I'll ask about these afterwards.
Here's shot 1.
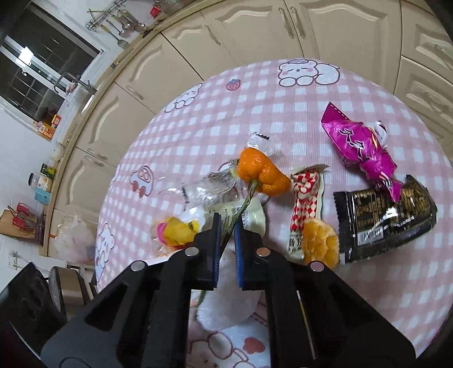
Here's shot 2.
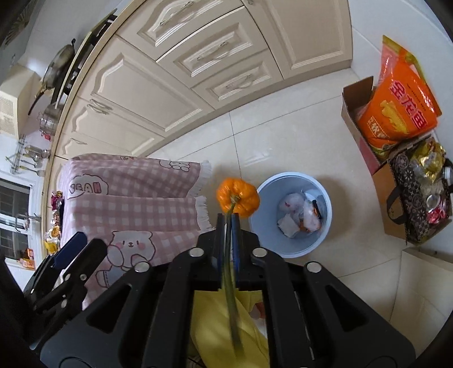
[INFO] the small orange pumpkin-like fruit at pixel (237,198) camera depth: 14.3 cm
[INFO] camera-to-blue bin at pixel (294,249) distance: 47.0 cm
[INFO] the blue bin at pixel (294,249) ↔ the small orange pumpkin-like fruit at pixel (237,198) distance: 43.3 cm
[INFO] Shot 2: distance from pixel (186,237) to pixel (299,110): 77.5 cm
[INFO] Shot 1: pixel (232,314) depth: 9.6 cm
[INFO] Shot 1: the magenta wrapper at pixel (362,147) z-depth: 9.0 cm
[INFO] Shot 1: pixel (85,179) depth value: 79.6 cm
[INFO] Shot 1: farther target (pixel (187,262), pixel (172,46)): pixel (172,46)
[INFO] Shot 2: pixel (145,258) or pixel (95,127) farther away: pixel (95,127)
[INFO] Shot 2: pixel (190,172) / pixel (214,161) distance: 54.7 cm
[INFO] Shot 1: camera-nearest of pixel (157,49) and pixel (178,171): pixel (178,171)
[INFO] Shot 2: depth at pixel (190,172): 42.2 cm
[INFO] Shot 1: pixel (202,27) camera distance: 64.2 cm
